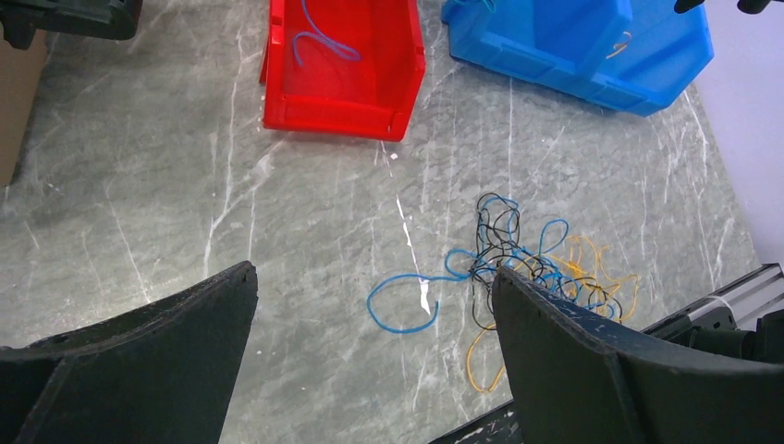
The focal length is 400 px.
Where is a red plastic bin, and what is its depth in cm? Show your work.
Position in the image: (336, 104)
Opposite edges: (265, 56), (424, 72)
Apparent span = √((424 - 265)² + (72 - 56)²) = 160 px
True span ≈ 12.2 cm
Distance from the camera = focal length × true span / apparent span = 400 × 12.2 / 160 = 30.5 cm
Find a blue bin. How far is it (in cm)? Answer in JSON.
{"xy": [569, 45], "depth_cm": 44.5}
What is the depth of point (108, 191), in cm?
28.0
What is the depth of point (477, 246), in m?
0.40
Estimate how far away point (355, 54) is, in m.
0.39
